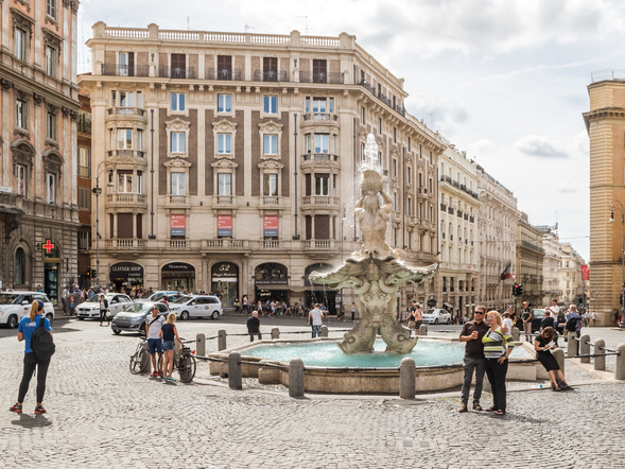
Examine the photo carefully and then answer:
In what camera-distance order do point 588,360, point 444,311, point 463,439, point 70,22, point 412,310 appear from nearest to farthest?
point 463,439 → point 588,360 → point 412,310 → point 70,22 → point 444,311

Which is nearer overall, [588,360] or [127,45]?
[588,360]

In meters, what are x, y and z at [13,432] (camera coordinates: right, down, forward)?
(-4.20, 2.77, 9.90)

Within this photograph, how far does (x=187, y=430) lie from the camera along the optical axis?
33.7 ft

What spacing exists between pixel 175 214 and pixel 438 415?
42.8m

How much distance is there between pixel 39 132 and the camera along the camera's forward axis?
40.4m

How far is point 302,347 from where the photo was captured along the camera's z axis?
21024 mm

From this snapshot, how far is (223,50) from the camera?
53260 mm

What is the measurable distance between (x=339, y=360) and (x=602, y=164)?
45762 mm

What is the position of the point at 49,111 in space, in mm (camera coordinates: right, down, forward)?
(-15546, -7241, 41680)

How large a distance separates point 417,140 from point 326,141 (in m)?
17.8

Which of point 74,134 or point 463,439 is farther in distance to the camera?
point 74,134

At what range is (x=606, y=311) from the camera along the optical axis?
5478 cm

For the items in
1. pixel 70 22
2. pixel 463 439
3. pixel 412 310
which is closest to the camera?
pixel 463 439

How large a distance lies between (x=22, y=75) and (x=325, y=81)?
23522mm

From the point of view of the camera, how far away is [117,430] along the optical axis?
10204 mm

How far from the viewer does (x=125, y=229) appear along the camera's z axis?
5194 cm

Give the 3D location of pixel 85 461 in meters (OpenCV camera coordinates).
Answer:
(-2.72, 2.72, 8.48)

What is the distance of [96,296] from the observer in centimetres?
3748

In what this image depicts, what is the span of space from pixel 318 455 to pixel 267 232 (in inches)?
1762

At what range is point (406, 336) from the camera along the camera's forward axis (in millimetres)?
17786

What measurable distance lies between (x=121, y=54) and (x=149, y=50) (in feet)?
6.84
